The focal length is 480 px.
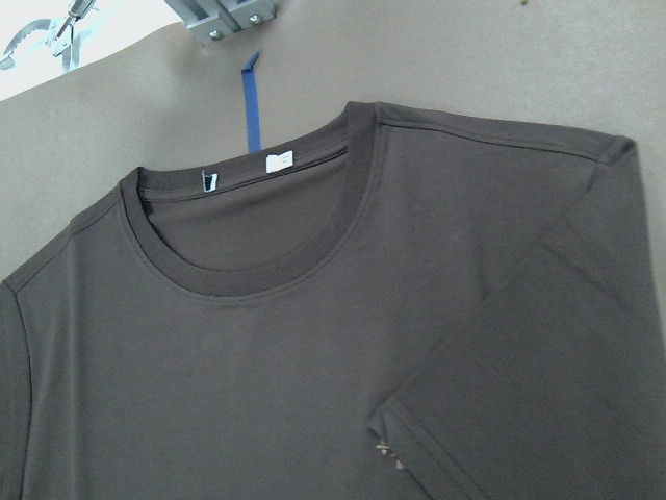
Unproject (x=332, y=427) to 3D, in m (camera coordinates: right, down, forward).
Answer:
(-0.001, 0.104, 0.280)

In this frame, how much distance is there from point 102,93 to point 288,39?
169 mm

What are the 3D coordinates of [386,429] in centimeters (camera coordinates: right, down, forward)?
(2.9, 10.1, 26.8)

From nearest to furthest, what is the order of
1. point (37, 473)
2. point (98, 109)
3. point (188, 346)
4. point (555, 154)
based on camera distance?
point (555, 154)
point (188, 346)
point (37, 473)
point (98, 109)

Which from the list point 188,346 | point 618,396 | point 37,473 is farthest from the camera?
point 37,473

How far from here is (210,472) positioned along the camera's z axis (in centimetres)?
30.1

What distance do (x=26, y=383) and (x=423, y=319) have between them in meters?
0.308

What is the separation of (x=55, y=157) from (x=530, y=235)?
0.374 meters

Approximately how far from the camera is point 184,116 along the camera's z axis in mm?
363

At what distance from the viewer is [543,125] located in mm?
271

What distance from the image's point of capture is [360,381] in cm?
27.9

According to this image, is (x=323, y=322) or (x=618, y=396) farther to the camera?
(x=323, y=322)

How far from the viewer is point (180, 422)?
315 mm

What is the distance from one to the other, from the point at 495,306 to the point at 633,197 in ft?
0.294

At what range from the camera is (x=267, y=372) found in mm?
301

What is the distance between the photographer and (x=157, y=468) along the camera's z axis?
0.314 metres

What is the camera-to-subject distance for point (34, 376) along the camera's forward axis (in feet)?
1.201

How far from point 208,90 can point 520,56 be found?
0.217 m

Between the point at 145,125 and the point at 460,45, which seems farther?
the point at 145,125

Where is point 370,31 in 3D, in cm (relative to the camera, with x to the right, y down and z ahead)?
(2.4, -14.5, 32.1)

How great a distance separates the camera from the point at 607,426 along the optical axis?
232 mm

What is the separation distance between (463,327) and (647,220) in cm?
10.8
